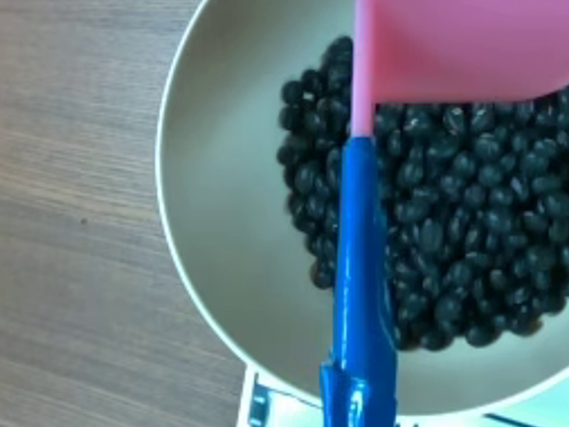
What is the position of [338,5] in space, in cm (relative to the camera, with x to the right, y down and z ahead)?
(2.1, -7.6, 27.1)

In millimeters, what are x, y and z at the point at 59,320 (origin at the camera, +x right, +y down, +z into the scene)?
(-118, 57, 396)

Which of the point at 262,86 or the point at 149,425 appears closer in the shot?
the point at 262,86

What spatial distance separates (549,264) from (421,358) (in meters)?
0.05

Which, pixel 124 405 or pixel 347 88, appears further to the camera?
pixel 124 405

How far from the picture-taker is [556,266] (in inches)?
9.36

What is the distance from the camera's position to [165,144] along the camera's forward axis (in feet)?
0.82

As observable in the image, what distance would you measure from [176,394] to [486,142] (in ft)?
0.67

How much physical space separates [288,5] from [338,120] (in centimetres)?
4.4

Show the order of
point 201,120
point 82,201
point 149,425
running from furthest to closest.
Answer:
point 82,201, point 149,425, point 201,120

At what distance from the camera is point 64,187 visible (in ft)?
1.33

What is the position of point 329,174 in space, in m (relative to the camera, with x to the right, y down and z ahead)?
(0.017, -0.014, 0.270)

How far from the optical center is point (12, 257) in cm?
41.6

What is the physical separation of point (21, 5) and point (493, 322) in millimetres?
326

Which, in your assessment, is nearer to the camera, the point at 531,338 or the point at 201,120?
the point at 531,338

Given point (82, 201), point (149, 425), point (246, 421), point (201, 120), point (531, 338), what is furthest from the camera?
point (82, 201)

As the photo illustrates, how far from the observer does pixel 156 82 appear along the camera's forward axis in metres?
0.39

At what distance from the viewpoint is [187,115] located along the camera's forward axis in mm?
255

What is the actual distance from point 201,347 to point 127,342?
0.04 m

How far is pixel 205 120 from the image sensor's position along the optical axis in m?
0.26

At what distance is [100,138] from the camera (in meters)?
0.40

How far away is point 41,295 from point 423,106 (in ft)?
0.81

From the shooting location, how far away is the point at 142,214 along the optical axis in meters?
0.38
